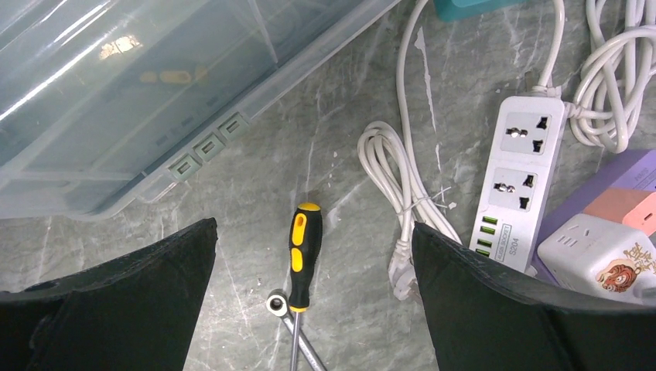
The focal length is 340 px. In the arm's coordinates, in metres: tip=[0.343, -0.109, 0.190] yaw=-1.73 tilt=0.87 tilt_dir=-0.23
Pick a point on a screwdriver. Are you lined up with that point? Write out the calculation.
Screwdriver: at (306, 233)
Where the gripper would land if lowered vertically: (306, 202)
Offset right in the image ≈ 0.000 m
Offset up in the image ≈ -0.027 m
Image right, in the arm's axes = (cos(yaw), sin(yaw)) = (cos(-1.73), sin(-1.73)) = (-0.159, -0.987)
Image up, in the arm's axes = (-sin(yaw), cos(yaw)) = (0.987, -0.159)
Move = offset right × image right + offset up × image up = 0.000 × (-0.159, -0.987) + (-0.027) × (0.987, -0.159) = (-0.027, 0.004) m
Target = tip + move = (0.343, -0.109) + (-0.027, 0.004) = (0.316, -0.105) m
Length of the move = √((-0.027)² + 0.004²) = 0.027 m
Lined up (within 0.02 m)? 0.027 ≥ 0.02, so no
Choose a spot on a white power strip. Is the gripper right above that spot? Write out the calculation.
White power strip: at (531, 119)
Where the gripper would land if lowered vertically: (306, 202)
Offset right in the image ≈ 0.190 m
Offset up in the image ≈ 0.074 m
Image right, in the arm's axes = (cos(yaw), sin(yaw)) = (cos(-1.73), sin(-1.73)) = (-0.159, -0.987)
Image up, in the arm's axes = (-sin(yaw), cos(yaw)) = (0.987, -0.159)
Move = offset right × image right + offset up × image up = 0.190 × (-0.159, -0.987) + 0.074 × (0.987, -0.159) = (0.043, -0.199) m
Target = tip + move = (0.343, -0.109) + (0.043, -0.199) = (0.386, -0.308) m
Length of the move = √(0.043² + (-0.199)²) = 0.204 m
Lined up (within 0.02 m)? 0.204 ≥ 0.02, so no
